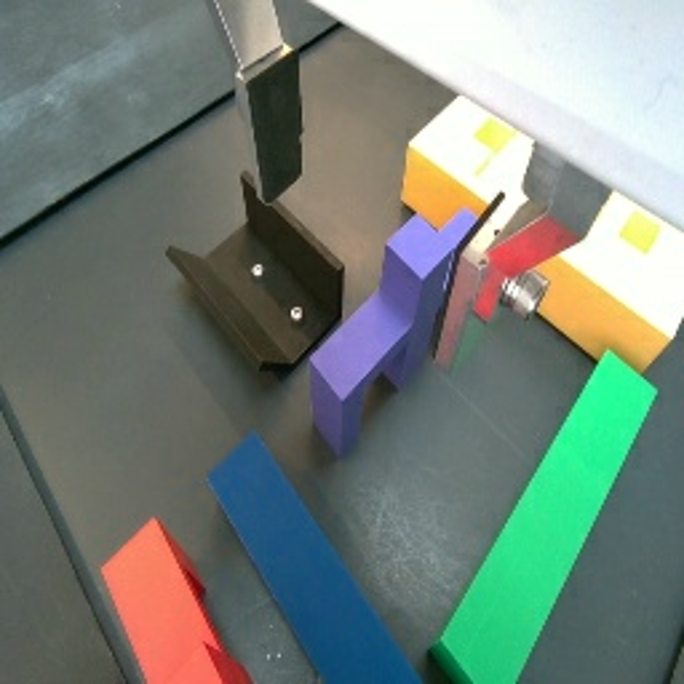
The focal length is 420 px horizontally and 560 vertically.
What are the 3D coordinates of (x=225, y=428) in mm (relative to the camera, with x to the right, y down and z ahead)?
(-81, 49, 310)

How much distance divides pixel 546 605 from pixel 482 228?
0.638ft

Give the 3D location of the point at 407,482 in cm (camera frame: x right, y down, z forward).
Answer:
(5.1, 7.4, 29.3)

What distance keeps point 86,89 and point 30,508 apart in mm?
312

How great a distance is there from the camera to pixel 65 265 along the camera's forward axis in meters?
0.379

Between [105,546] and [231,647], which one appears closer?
[231,647]

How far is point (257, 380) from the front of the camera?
12.93 inches

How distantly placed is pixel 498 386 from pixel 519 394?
0.017m

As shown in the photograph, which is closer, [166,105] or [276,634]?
[276,634]

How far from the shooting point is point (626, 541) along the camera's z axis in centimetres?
27.6

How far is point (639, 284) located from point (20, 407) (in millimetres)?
470

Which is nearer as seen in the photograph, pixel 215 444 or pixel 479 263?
pixel 479 263

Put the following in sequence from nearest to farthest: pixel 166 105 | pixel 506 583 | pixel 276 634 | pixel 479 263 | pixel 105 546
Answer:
pixel 479 263 → pixel 506 583 → pixel 276 634 → pixel 105 546 → pixel 166 105

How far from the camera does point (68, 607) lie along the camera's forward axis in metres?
0.247

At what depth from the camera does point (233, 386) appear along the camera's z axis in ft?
1.070

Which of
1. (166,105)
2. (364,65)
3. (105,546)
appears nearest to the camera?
(105,546)

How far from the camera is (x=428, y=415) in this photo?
0.315 meters

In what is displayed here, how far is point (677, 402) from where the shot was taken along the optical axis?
0.322m

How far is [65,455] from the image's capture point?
0.301 m

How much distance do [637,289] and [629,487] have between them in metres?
0.106

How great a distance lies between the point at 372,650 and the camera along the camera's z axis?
0.216 meters

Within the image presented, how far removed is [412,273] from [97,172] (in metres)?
0.353

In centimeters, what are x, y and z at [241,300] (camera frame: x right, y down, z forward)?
(-7.9, -2.6, 35.6)
